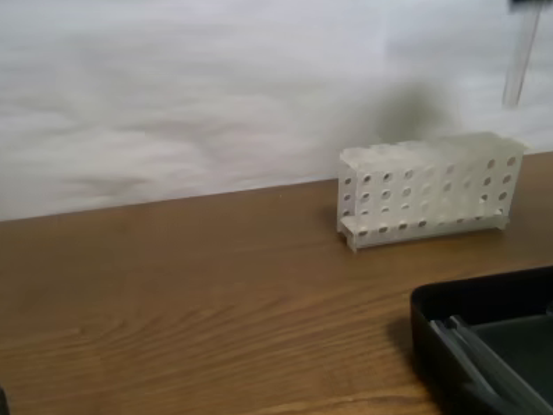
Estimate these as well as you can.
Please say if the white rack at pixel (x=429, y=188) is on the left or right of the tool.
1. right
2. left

1

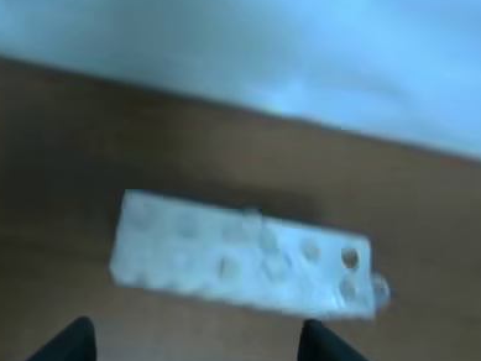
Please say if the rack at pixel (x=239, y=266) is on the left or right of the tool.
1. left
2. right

2

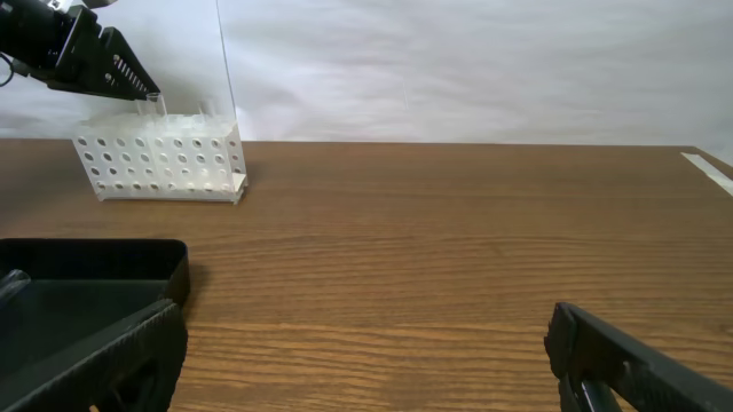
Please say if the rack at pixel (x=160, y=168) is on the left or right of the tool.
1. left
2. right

1

